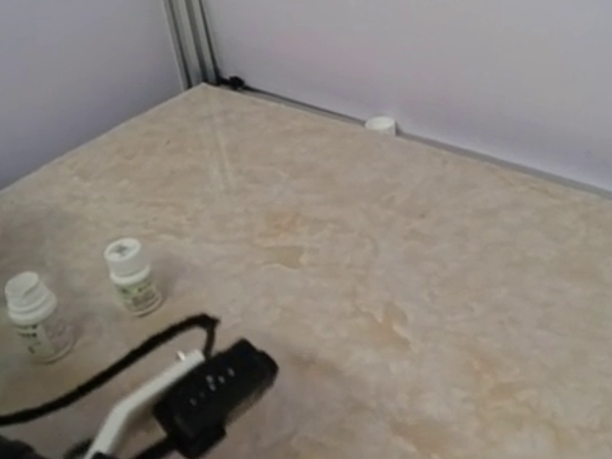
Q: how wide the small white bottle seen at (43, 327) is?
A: 3.2 cm
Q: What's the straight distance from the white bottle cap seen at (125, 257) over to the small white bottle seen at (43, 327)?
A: 7.2 cm
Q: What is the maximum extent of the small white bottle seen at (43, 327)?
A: 6.3 cm
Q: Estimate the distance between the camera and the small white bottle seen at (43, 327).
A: 50.0 cm
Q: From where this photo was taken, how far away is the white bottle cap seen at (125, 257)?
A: 52.0 cm
